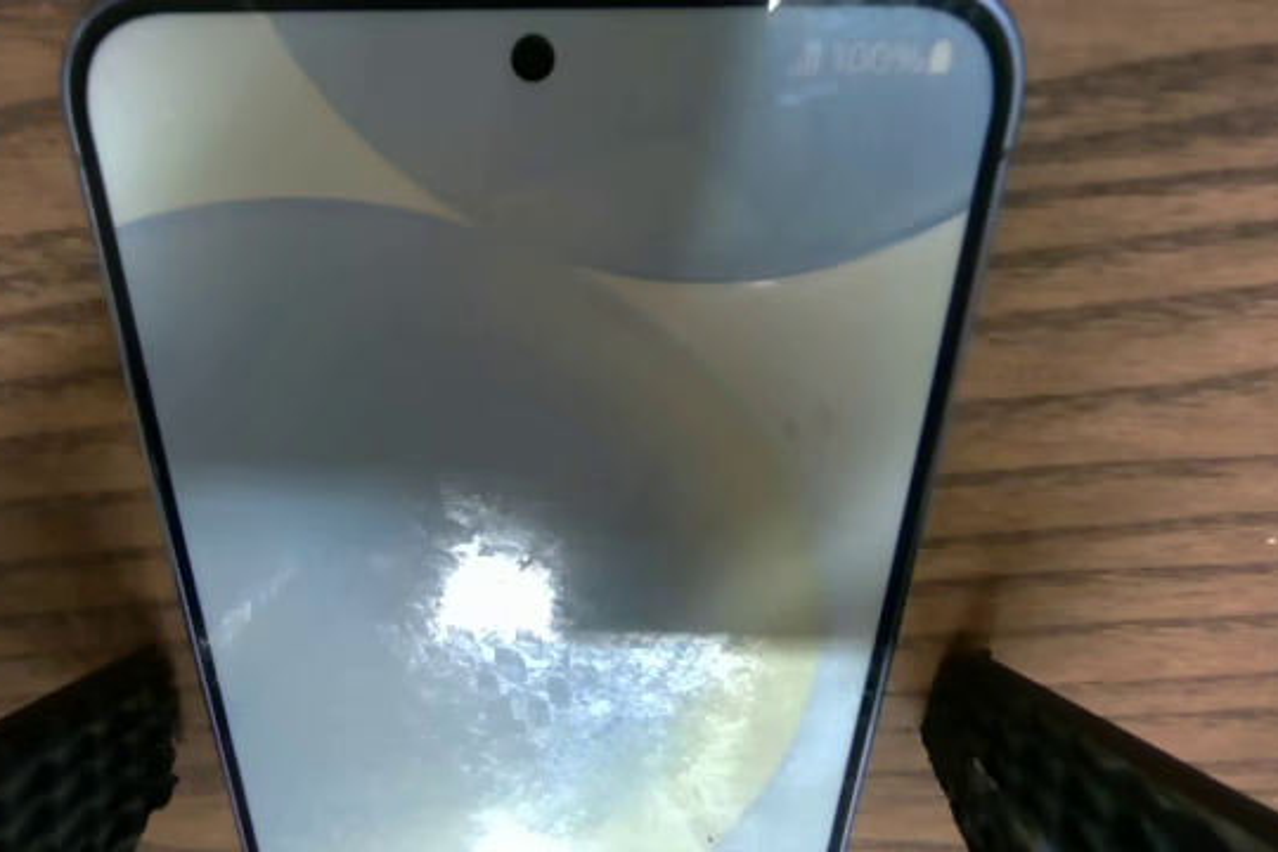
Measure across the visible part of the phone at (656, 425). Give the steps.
Actual span ≈ 8.3 cm
Edge pixels: (140, 425), (938, 425)
Span in pixels = 938 − 140 = 798 px
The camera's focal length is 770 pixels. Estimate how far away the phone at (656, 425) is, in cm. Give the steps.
Depth = focal length × actual span / span in pixels = 770 × 8.3 / 798 = 8.0 cm
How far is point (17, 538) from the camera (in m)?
0.087
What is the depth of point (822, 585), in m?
0.087
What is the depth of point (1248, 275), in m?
0.073
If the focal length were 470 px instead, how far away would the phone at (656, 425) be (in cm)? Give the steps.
Depth = focal length × actual span / span in pixels = 470 × 8.3 / 798 = 4.9 cm
